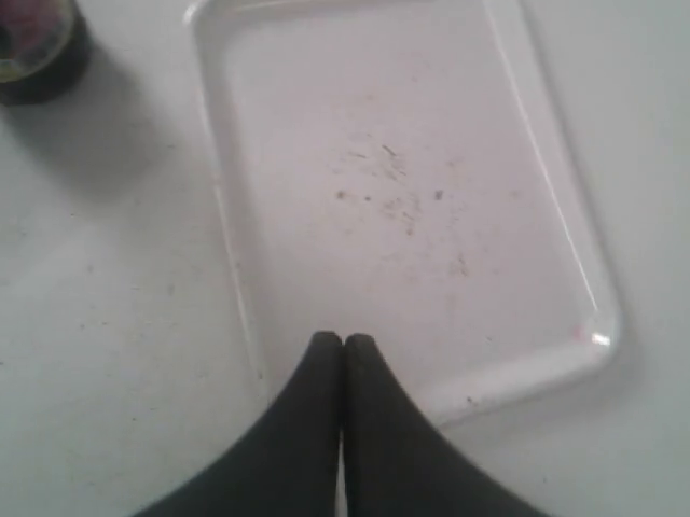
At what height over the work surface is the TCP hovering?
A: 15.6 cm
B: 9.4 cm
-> A
